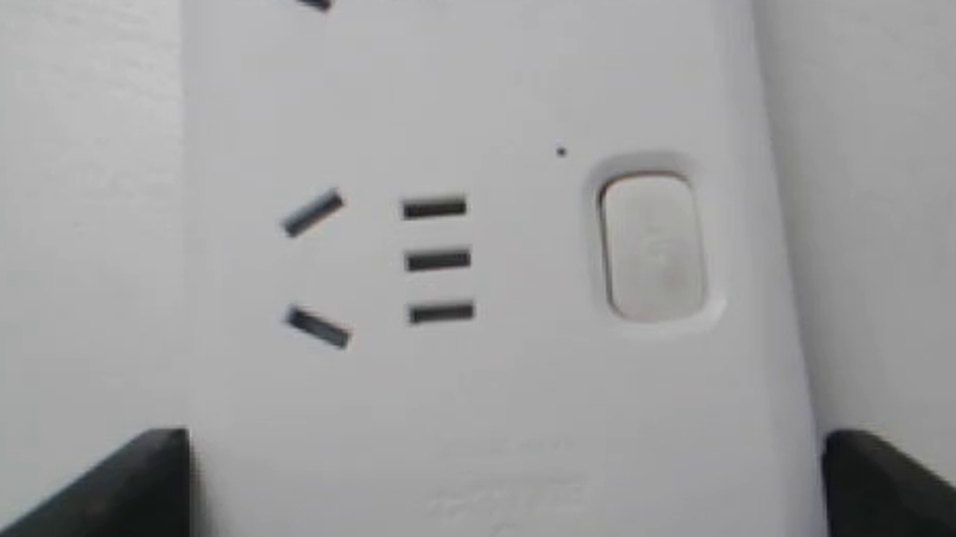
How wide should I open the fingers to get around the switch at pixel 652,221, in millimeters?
11
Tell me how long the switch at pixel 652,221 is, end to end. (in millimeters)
17
